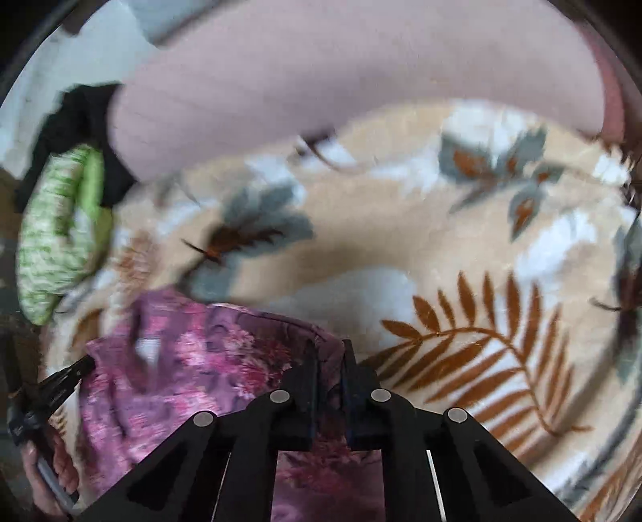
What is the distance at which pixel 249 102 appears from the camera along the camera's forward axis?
18.7 centimetres

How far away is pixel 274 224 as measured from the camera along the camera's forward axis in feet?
0.70

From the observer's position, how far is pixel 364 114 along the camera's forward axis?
0.18 m

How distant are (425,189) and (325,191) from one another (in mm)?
85

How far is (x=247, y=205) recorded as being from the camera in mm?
233

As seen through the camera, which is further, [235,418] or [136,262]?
[136,262]

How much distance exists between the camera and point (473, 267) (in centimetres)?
14.4

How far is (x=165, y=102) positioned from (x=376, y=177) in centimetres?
26.0

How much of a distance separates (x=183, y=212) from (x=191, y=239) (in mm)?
57

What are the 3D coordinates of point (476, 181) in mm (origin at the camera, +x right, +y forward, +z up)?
(128, 163, 85)

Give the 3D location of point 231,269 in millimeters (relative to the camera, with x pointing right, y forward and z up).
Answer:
(-78, 204, 12)

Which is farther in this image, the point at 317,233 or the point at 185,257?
the point at 185,257

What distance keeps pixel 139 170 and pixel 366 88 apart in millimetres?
302

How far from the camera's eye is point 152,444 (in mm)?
156

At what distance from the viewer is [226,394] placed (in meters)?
0.16

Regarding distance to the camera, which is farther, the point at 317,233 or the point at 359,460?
the point at 317,233

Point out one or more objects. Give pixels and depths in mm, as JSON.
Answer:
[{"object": "pink bolster", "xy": [341, 72], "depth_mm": 158}]

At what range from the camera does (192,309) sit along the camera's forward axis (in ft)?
0.57
